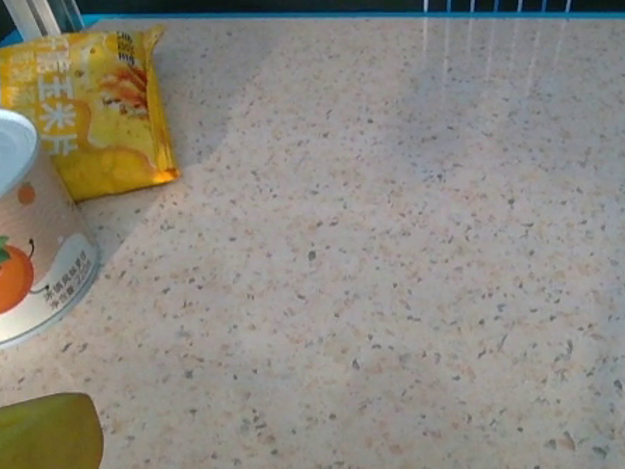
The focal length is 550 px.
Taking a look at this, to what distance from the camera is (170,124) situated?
0.33m

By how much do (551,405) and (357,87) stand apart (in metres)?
0.22

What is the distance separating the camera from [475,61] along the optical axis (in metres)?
0.34

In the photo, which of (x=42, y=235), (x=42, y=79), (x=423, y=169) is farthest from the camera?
(x=42, y=79)

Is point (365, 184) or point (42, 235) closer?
point (42, 235)

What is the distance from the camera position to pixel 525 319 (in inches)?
7.85

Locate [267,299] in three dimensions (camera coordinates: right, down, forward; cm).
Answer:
(-1.8, 2.6, 22.2)

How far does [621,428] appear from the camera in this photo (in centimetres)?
16.6

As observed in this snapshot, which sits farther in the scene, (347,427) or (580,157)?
(580,157)

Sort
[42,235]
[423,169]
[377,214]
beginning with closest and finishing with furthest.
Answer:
[42,235] < [377,214] < [423,169]

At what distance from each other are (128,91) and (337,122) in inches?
4.42

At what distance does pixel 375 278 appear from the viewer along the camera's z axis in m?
0.22

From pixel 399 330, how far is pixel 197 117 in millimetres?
191

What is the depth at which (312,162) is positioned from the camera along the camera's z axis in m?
0.28

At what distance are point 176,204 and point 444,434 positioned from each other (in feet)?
0.55

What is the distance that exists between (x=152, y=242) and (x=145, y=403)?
8.2 centimetres

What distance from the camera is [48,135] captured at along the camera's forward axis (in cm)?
28.0

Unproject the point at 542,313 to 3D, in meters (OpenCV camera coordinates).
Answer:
(0.087, 0.030, 0.201)

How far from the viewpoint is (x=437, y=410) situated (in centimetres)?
17.9

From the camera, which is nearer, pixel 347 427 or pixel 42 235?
pixel 347 427

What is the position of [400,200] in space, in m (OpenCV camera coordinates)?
(0.042, -0.016, 0.256)

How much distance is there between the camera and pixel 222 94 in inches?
13.58
